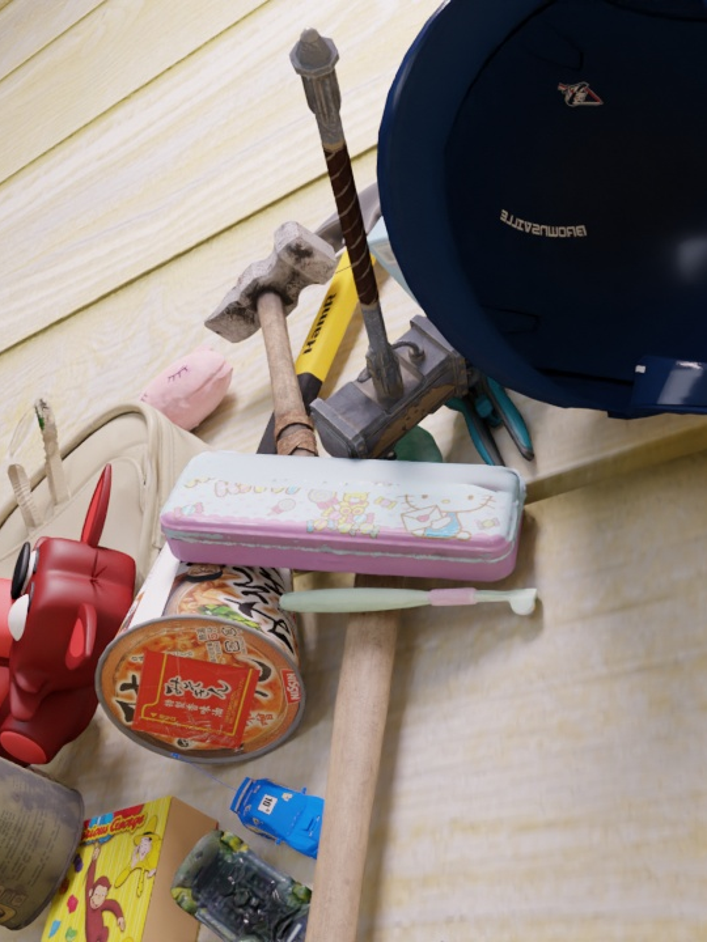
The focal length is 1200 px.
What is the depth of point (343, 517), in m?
0.694
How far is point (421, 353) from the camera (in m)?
0.619
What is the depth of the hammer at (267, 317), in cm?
85.8
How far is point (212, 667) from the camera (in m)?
0.693
